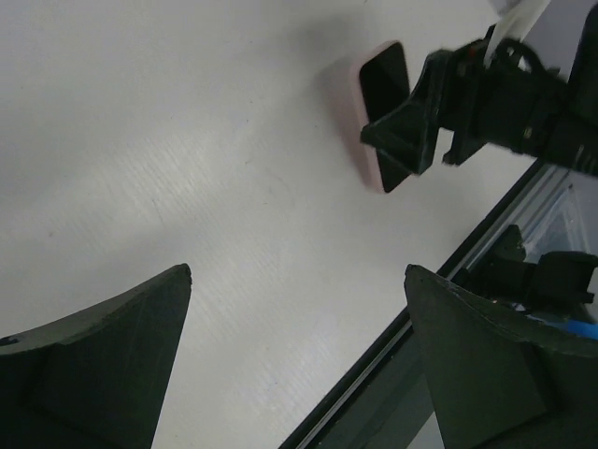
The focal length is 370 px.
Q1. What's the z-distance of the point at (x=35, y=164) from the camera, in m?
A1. Approximately 0.258 metres.

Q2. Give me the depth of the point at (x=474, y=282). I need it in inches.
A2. 21.5 inches, roughly.

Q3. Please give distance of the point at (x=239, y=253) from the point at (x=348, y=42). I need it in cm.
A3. 25.7 centimetres or so.

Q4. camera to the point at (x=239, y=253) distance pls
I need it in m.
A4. 0.348 metres, roughly.

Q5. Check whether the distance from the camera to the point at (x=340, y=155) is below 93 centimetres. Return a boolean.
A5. True

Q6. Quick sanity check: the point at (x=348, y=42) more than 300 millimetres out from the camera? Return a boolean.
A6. True

